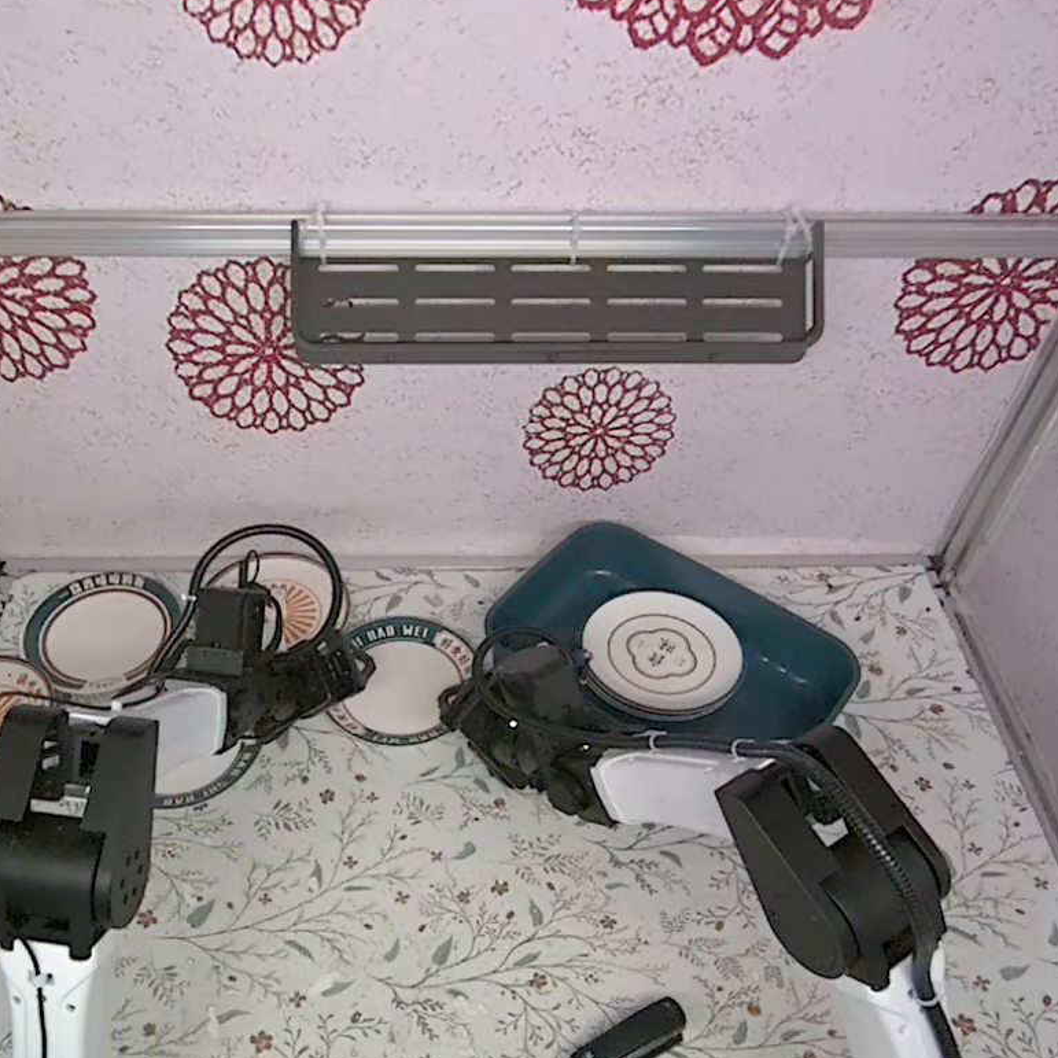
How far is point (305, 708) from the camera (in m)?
0.987
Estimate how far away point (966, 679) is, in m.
1.140
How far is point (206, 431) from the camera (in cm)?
114.3
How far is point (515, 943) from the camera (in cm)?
93.5
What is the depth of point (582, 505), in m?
1.244
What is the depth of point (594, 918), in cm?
95.1
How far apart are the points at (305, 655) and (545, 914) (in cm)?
33.4
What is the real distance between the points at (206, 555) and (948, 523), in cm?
91.4
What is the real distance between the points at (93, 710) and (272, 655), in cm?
32.6
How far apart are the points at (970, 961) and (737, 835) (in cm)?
46.1
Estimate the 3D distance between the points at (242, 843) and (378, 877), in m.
0.140
